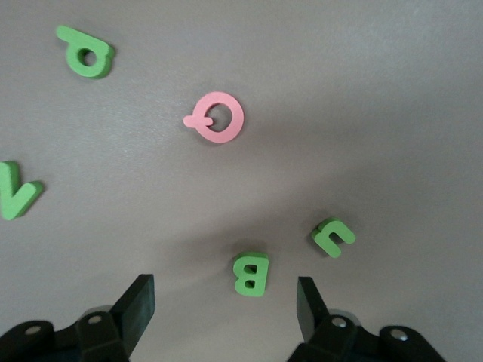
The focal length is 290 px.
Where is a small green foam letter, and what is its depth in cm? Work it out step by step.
Position in the image: (250, 267)
Edge pixels: (250, 252), (250, 296)
Size in the image = 296 - 252 = 44 px
Actual size ≈ 3.3 cm
Distance = focal length × actual size / size in the image = 290 × 3.3 / 44 = 21.8 cm
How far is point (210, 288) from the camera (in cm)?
22.0
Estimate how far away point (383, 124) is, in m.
0.202
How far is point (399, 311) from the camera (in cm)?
23.0
